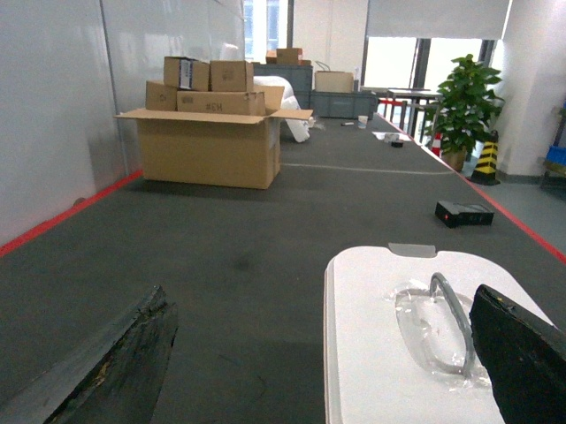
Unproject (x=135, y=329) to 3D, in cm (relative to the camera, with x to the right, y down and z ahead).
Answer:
(-3.4, 2.5, 7.9)

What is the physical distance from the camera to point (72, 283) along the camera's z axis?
0.69 m

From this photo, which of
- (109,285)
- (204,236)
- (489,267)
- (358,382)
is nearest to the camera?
(358,382)

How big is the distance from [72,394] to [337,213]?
40.13 inches

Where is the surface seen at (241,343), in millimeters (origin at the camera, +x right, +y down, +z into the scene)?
(-72, 192, 546)

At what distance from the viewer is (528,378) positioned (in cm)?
7.9

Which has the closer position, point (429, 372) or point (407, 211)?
point (429, 372)

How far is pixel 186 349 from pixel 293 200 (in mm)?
697

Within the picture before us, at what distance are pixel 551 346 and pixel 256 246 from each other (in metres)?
0.79

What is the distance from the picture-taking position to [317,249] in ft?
2.79

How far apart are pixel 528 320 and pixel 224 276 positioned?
678 mm

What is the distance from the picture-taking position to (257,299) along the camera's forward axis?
65.4 centimetres

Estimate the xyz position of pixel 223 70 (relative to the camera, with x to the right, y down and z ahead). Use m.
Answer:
(-0.215, -0.491, 1.163)

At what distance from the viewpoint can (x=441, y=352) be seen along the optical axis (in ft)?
1.07

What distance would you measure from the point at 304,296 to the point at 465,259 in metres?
0.30

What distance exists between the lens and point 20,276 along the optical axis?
0.71 meters

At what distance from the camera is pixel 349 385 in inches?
11.39

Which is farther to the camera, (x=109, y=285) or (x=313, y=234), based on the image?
(x=313, y=234)

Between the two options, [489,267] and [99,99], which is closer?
[489,267]

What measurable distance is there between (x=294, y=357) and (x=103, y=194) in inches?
36.07

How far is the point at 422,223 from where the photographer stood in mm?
1018

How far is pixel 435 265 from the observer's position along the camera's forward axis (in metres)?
0.46

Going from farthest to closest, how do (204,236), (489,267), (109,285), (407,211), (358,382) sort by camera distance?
(407,211), (204,236), (109,285), (489,267), (358,382)
